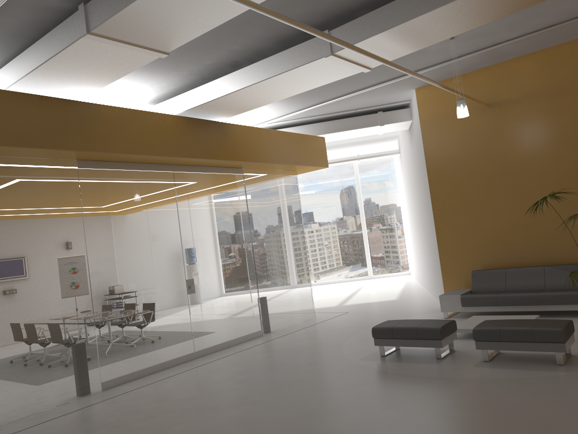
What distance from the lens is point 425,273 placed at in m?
13.1

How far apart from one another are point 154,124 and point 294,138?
3.55m

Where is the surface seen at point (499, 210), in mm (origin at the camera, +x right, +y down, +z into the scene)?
(3933, -121, 9338)

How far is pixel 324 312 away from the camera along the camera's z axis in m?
11.6

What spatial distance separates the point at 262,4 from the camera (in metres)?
5.83

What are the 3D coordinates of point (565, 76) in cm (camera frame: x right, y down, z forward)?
(474, -241, 858)

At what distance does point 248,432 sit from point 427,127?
736 cm

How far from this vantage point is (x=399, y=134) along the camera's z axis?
15.0 m

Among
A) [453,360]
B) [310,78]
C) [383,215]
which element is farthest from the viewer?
[383,215]

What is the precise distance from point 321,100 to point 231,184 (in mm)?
2572

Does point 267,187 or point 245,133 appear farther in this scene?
point 267,187

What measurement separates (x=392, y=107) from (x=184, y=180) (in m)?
5.44

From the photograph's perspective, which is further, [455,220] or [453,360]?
[455,220]

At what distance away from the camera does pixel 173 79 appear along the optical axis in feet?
25.9

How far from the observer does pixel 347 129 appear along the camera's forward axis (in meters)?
11.6

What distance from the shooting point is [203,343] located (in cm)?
853

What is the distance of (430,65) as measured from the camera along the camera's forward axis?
8881 millimetres

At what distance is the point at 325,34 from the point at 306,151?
18.5 feet

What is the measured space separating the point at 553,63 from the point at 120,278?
805 centimetres

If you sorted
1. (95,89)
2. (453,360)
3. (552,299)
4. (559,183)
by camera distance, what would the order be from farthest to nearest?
(559,183) > (552,299) > (95,89) > (453,360)

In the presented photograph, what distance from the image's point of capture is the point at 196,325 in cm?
846

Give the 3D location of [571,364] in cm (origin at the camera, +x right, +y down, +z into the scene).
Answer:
(310, 162, 549)

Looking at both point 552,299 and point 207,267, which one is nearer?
point 552,299
